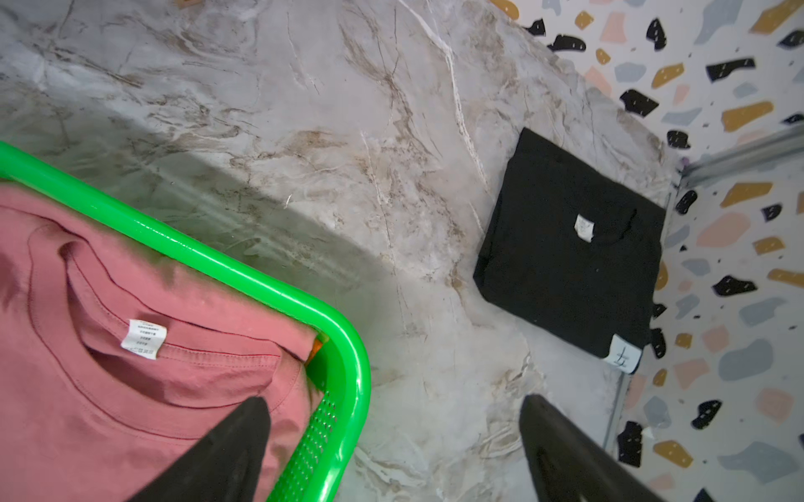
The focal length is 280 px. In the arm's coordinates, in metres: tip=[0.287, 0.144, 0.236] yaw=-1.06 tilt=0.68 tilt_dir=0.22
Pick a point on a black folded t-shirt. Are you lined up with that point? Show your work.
Black folded t-shirt: pixel (570, 252)
Going straight down, the gripper lands at: (359, 351)
Error right in the image ≈ 0.286 m
Error up in the image ≈ 0.100 m
Image right, in the arm's axes = (cos(yaw), sin(yaw)) = (cos(-1.06), sin(-1.06)) = (0.489, -0.872)
Image up, in the arm's axes = (-sin(yaw), cos(yaw)) = (0.872, 0.489)
Move = error right × image right + error up × image up = 0.286 × (0.489, -0.872) + 0.100 × (0.872, 0.489) = (0.227, -0.200) m
New position = tip + move = (0.287, 0.144) + (0.227, -0.200) = (0.514, -0.056) m
Length of the move = √(0.227² + (-0.200)²) = 0.303 m
Lined up (within 0.02 m)? 0.303 ≥ 0.02, so no
